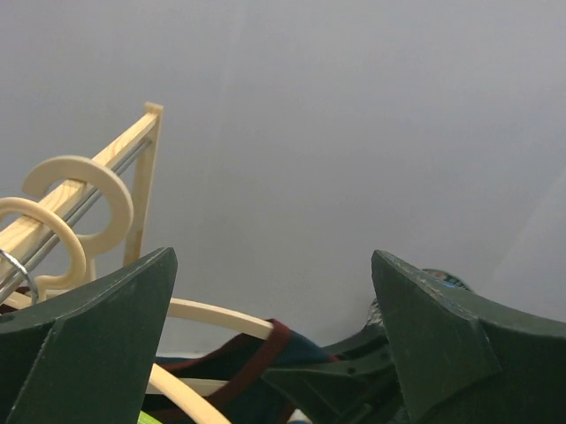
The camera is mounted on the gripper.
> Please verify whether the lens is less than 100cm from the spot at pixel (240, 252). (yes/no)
yes
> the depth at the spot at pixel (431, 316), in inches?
4
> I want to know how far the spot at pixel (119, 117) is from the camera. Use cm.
59
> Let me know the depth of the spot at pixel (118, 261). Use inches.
29
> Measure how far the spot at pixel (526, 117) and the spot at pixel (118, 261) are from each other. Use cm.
96
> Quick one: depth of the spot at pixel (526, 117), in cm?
78
